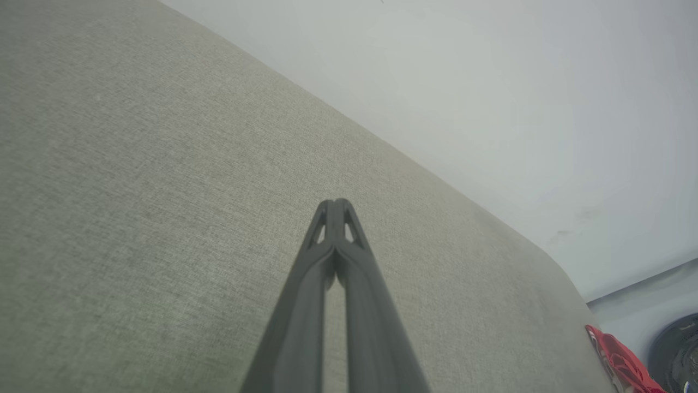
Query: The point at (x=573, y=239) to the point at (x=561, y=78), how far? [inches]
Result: About 21.8 in.
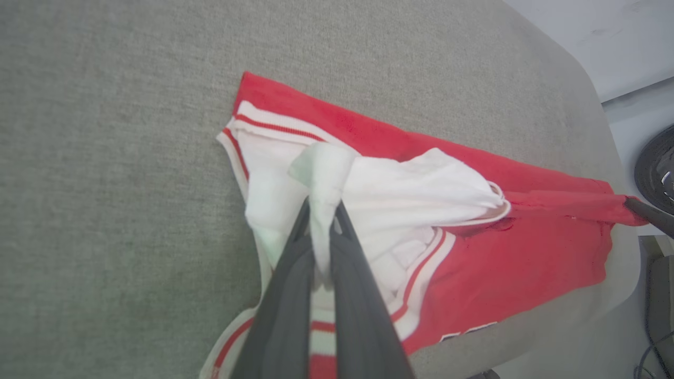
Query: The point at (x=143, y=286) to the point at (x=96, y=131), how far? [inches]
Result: About 2.9 in.
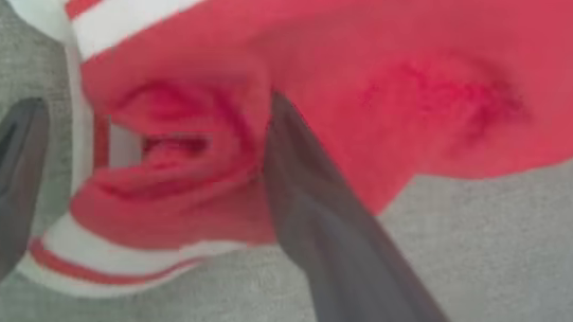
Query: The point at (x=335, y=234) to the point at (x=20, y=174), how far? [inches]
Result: About 2.0 in.
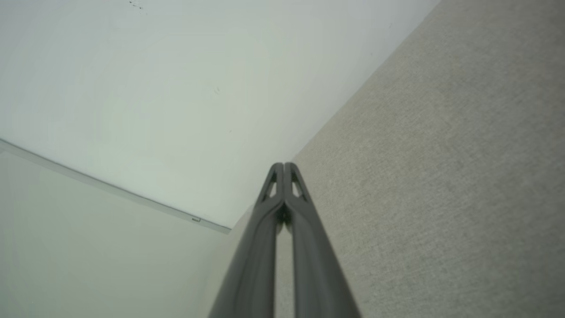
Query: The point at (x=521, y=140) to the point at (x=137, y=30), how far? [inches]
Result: About 28.6 in.
